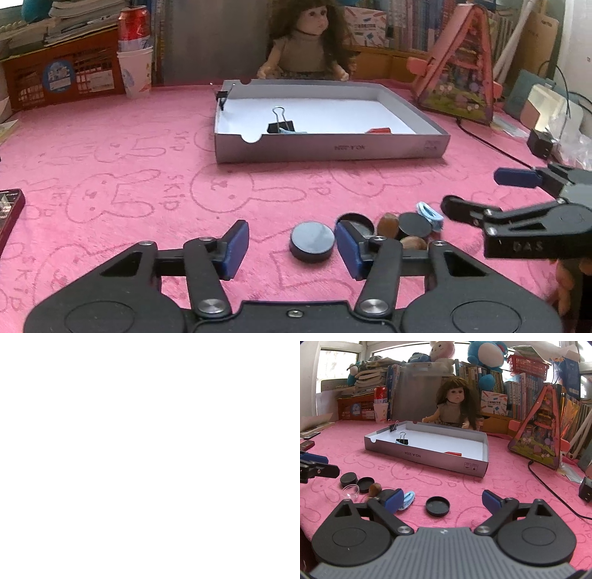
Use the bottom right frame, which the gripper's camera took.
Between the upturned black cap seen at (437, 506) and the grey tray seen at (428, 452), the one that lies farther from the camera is the grey tray.
